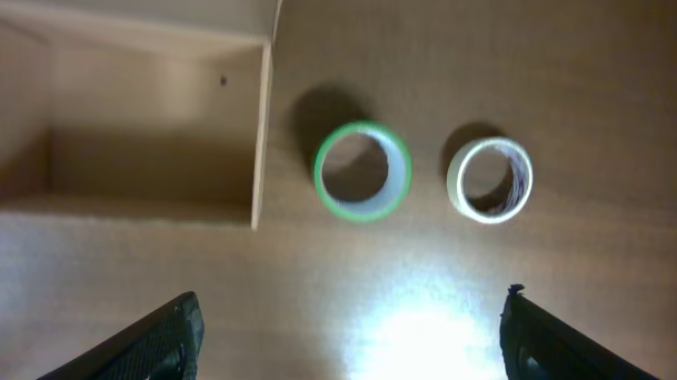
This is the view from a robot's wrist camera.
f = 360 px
quick one: does the box located at (137,57) move right or left to get to the green tape roll located at (364,211)? -> right
To place the box located at (137,57) at the green tape roll located at (364,211), would a person move it down or up in the picture? -> down
Say right or left: where is the white roll located at (500,213) relative to the gripper jaws in the photo? -> right
